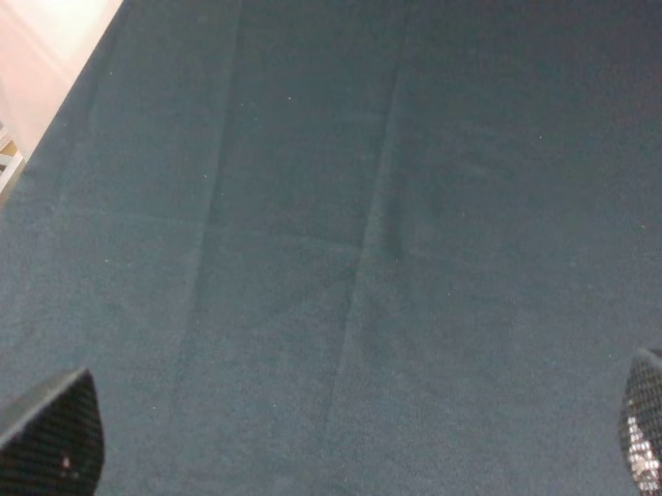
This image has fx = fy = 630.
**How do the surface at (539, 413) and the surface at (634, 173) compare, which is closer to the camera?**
The surface at (539, 413) is closer.

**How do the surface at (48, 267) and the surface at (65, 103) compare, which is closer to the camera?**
The surface at (48, 267) is closer.

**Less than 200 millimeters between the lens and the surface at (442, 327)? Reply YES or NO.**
NO

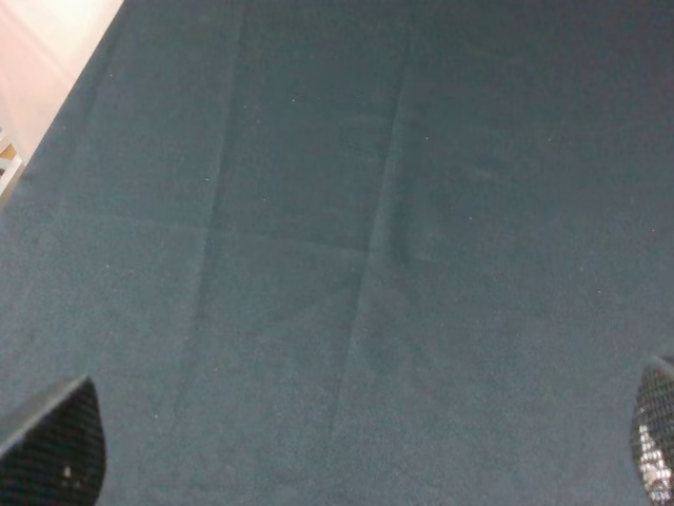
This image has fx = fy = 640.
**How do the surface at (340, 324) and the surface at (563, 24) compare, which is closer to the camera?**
The surface at (340, 324) is closer.

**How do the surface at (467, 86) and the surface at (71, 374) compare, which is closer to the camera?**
The surface at (71, 374) is closer.

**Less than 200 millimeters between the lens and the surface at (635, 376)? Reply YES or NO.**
NO

